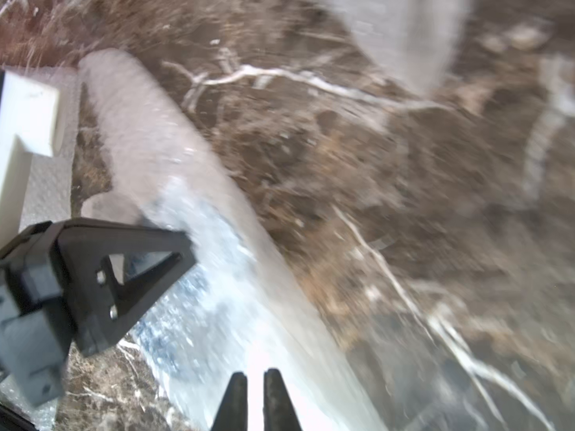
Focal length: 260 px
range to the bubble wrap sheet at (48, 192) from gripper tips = 33.6 centimetres
